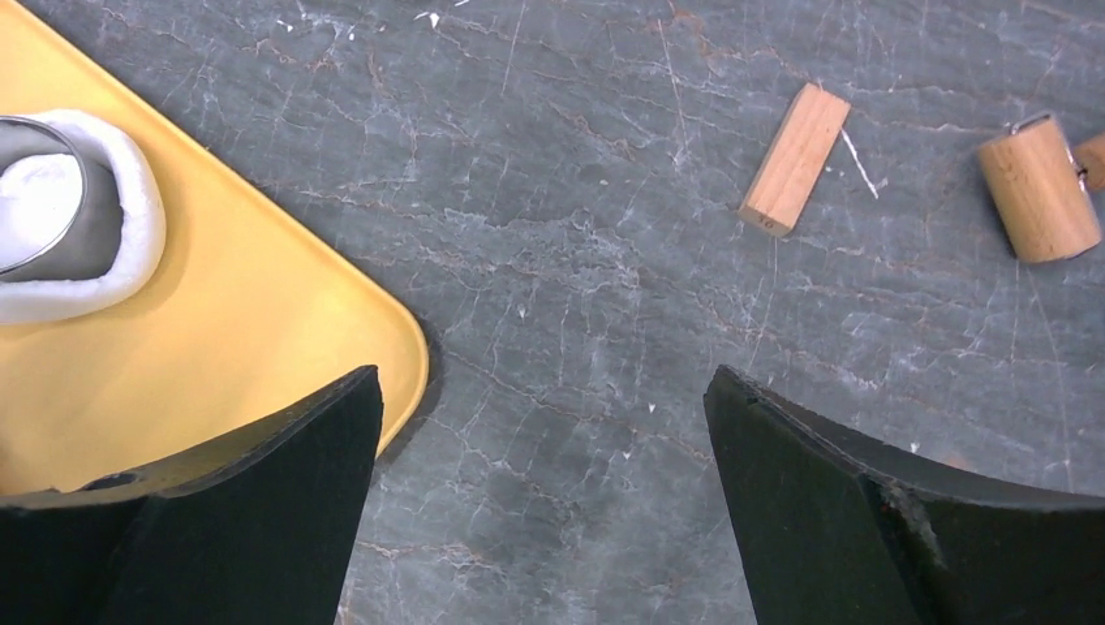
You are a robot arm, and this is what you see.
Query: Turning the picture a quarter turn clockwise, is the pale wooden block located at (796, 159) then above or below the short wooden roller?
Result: above
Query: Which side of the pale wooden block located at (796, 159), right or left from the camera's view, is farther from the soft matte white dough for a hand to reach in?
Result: right
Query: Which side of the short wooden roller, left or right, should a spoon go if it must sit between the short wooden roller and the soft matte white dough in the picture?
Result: left
